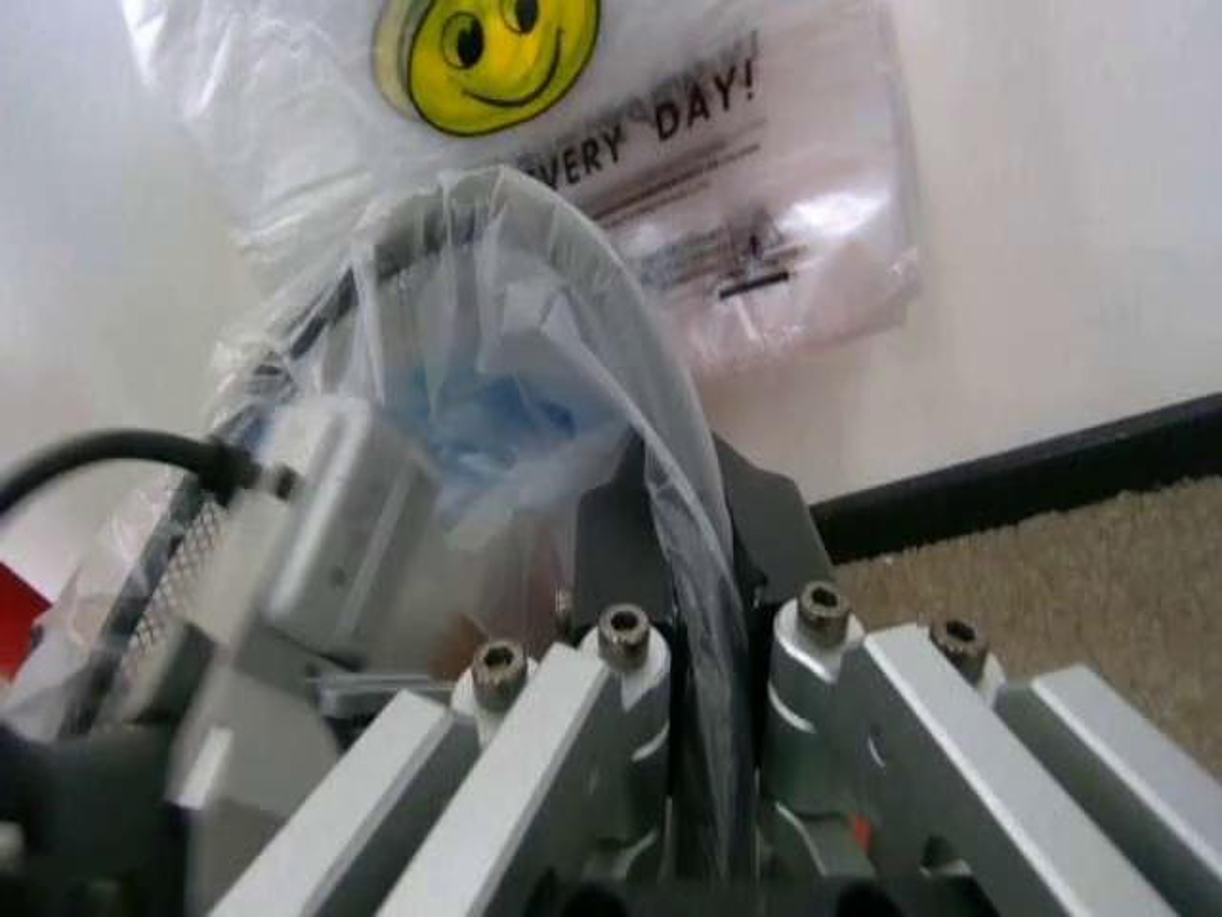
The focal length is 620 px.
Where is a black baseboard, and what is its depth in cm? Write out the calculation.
Position in the image: (1152, 449)
Edges: (1015, 451), (1032, 514)
Size in the image = √((1032 - 1015)² + (514 - 451)²) = 65 px
Real size ≈ 4.2 cm
Distance = focal length × real size / size in the image = 620 × 4.2 / 65 = 40.1 cm
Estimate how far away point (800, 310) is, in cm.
32.5
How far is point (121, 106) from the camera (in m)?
0.387
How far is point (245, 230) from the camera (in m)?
0.342
